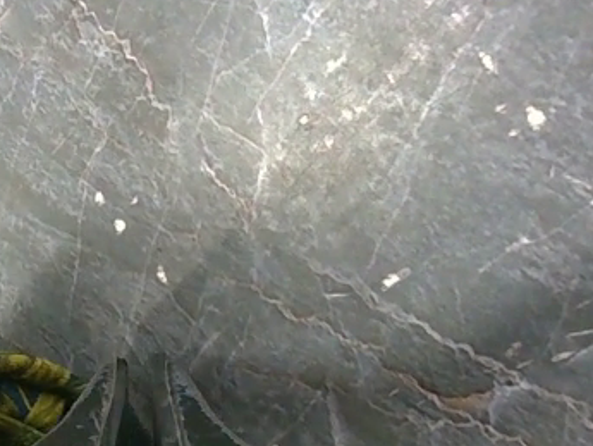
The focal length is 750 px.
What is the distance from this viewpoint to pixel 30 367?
152 mm

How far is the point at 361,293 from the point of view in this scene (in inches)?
5.18

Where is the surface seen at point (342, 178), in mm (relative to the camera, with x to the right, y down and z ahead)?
(7, -7, 130)

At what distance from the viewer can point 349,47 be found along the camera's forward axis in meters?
0.127

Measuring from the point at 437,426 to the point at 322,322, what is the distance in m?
0.026

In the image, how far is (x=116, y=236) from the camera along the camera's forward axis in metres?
0.150

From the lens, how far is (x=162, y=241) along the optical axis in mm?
146

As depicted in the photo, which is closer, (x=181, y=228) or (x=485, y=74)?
(x=485, y=74)

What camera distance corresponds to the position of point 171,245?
14.5 centimetres

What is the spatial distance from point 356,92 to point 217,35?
0.091ft

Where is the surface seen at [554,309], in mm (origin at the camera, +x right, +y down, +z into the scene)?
(38, 13, 120)

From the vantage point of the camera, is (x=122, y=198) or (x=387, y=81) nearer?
(x=387, y=81)

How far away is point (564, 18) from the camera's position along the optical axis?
4.54 inches

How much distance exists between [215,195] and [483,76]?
0.049 metres

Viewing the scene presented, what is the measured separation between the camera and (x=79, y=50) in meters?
0.147

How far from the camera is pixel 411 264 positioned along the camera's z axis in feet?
0.419

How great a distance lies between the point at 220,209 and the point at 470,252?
4.4 cm

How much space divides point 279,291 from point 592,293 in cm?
5.0

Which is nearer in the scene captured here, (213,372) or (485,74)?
(485,74)

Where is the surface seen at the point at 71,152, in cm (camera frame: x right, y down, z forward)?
(-4.7, -1.5, 15.1)

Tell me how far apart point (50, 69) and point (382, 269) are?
0.258 ft
